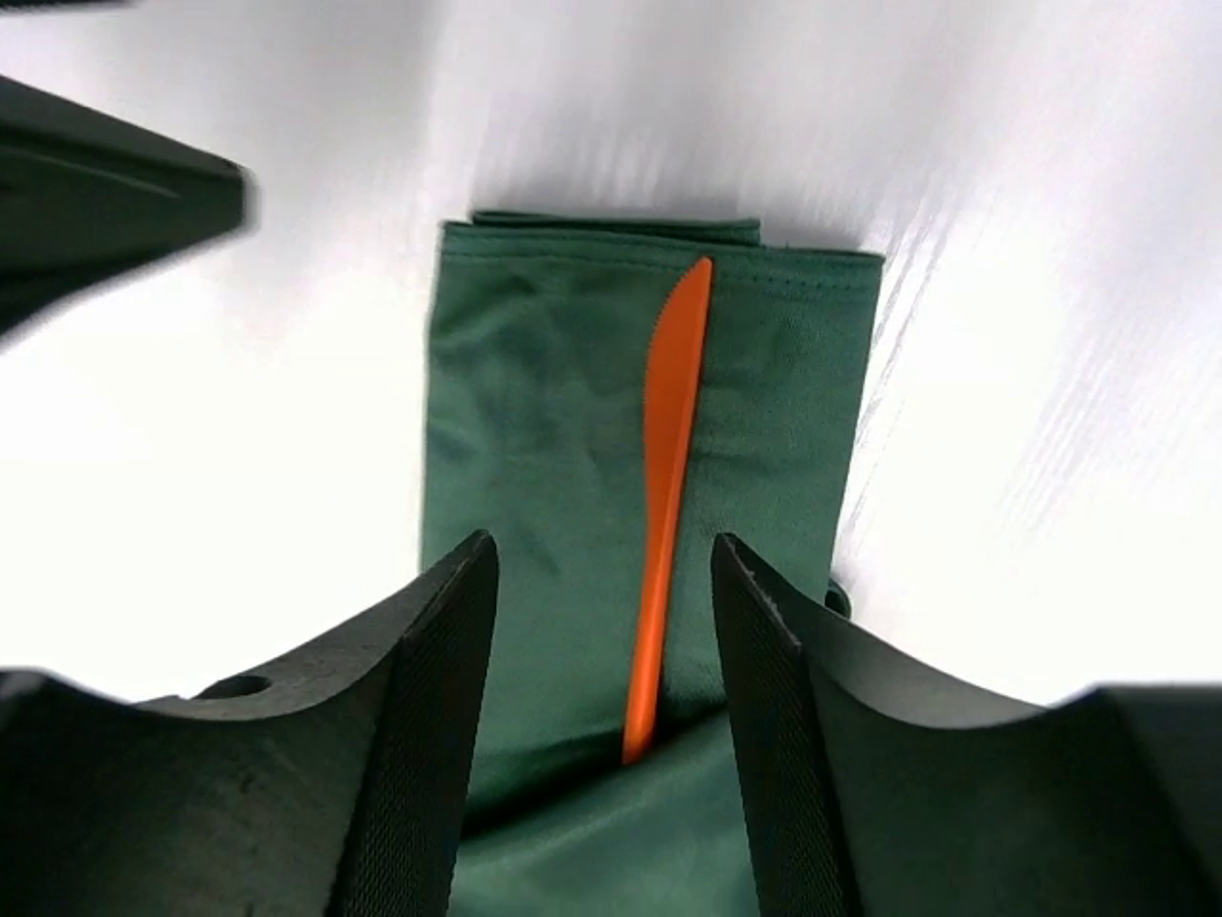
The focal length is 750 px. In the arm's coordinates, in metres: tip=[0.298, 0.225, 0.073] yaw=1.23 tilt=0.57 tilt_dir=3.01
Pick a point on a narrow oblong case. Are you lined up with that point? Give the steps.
Narrow oblong case: at (545, 459)
Spot straight below the gripper: (622, 483)
Offset right in the image ≈ -0.020 m
Offset up in the image ≈ 0.006 m
Image right, in the arm's axes = (cos(yaw), sin(yaw)) = (cos(1.23), sin(1.23)) = (0.334, 0.942)
Image up, in the arm's axes = (-sin(yaw), cos(yaw)) = (-0.942, 0.334)
Move = offset right · image right + offset up · image up = -0.020 · (0.334, 0.942) + 0.006 · (-0.942, 0.334) = (-0.012, -0.017) m
Target = tip + move = (0.298, 0.225) + (-0.012, -0.017) = (0.286, 0.208) m
Length of the move = √((-0.012)² + (-0.017)²) = 0.021 m
Lined up (within 0.02 m)? 0.021 ≥ 0.02, so no
